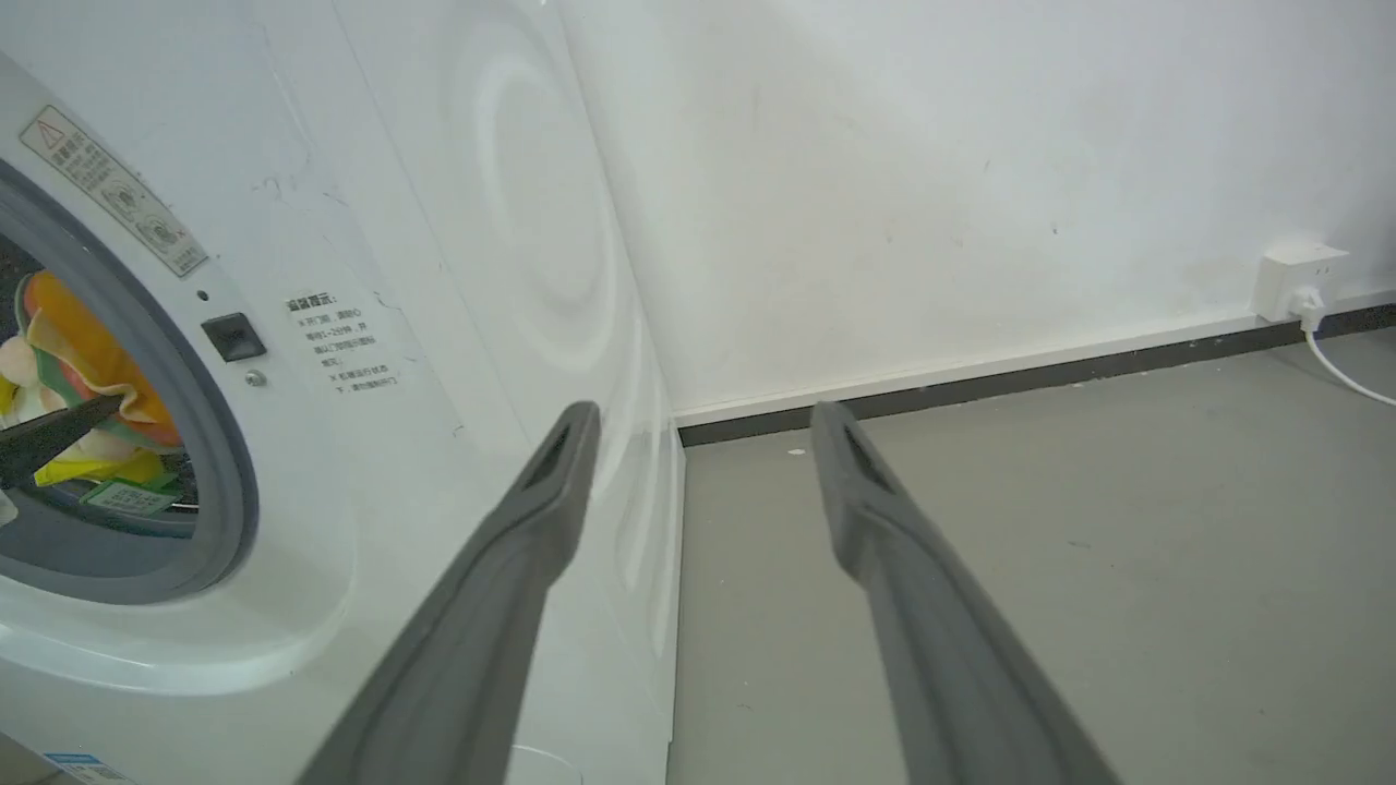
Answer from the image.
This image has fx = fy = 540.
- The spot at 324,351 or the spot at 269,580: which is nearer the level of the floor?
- The spot at 269,580.
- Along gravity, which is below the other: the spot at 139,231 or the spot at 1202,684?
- The spot at 1202,684.
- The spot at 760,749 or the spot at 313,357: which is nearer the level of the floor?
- The spot at 760,749.
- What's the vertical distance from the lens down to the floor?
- About 54.7 cm.
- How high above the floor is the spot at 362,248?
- About 51.3 cm.
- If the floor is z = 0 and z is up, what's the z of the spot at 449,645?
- About 49.6 cm.
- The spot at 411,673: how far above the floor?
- About 49.7 cm.
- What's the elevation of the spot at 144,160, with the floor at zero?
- About 56.5 cm.
